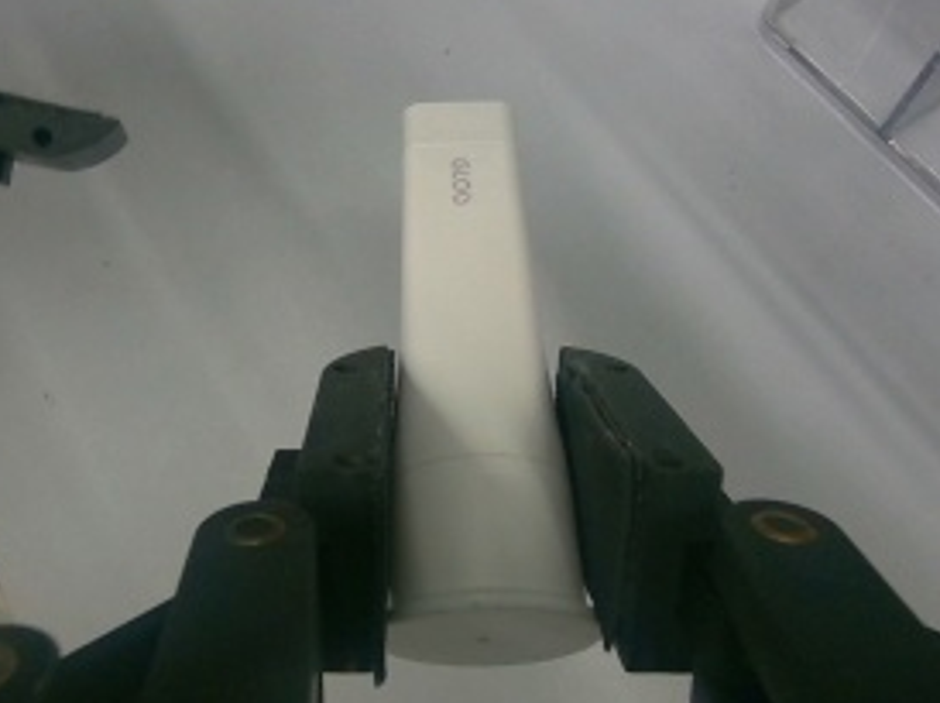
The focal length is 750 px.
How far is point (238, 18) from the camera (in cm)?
22.2
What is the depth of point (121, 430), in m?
0.206
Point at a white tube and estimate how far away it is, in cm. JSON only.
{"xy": [492, 608], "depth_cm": 7.2}
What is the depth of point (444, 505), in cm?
7.8
